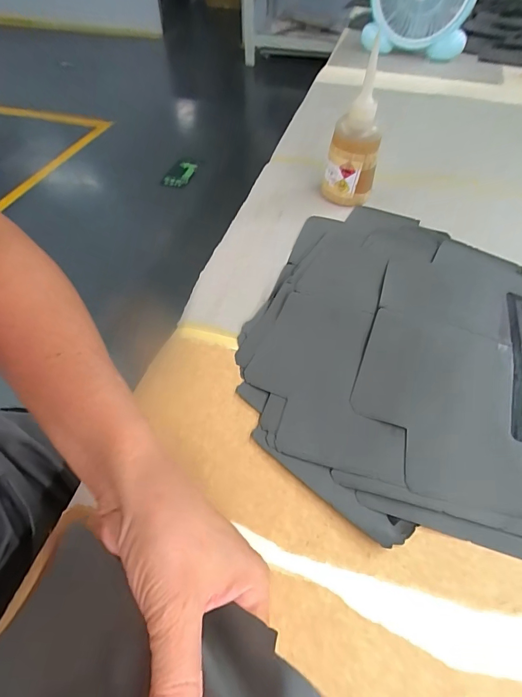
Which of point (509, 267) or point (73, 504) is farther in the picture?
point (509, 267)

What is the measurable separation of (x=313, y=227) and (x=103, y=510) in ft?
1.261

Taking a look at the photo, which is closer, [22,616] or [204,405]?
[22,616]

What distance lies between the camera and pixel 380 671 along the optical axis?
22.0 cm

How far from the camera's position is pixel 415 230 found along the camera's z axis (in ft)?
1.541

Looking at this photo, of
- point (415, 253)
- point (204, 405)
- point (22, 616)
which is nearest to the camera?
point (22, 616)

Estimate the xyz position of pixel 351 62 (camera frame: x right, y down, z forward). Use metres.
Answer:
(0.182, -0.574, 0.790)

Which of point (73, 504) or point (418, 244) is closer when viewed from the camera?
point (73, 504)

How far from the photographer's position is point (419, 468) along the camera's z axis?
0.284m

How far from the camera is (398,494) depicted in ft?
0.907

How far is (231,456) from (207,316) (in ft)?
0.489

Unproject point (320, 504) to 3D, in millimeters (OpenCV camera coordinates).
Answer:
(42, 110, 278)

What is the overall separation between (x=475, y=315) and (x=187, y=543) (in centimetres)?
31.2

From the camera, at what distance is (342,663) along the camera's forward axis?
22.2 cm

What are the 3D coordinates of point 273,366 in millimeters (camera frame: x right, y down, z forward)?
(11, 15, 342)

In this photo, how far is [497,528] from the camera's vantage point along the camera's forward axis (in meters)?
0.266

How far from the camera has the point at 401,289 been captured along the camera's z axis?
1.243ft

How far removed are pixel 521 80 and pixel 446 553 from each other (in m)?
0.846

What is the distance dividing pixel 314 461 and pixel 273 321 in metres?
0.141

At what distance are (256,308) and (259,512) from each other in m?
0.194

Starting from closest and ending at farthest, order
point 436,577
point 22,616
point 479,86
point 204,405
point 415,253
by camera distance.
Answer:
point 22,616 → point 436,577 → point 204,405 → point 415,253 → point 479,86

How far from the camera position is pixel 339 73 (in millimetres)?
817

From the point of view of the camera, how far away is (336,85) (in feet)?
2.628
